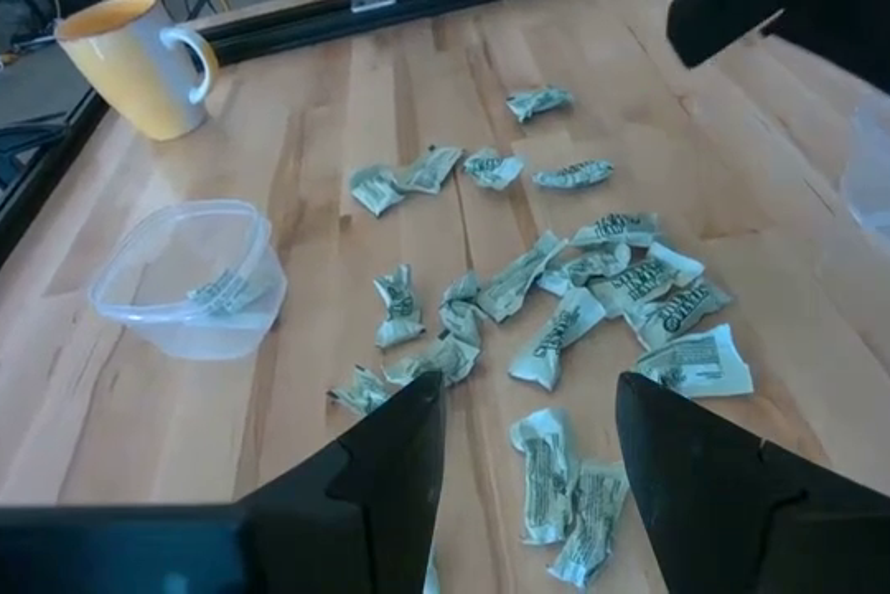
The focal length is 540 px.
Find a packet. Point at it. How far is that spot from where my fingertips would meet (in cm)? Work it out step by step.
Where the fingertips would meet: pixel (534, 396), depth ≈ 11.0 cm
Packet: pixel (580, 312), depth ≈ 27.5 cm
Forward = object depth - fingertip depth = 27.5 - 11.0 = 16.5 cm
Right of the fingertips ≈ 3.9 cm
Down from the fingertips ≈ -1.4 cm
Total distance = √(forward² + right² + down²) = √(16.5² + 3.9² + (-1.4)²) = 17.0 cm
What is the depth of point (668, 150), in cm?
36.5
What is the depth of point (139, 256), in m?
0.303
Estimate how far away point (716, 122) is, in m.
0.378
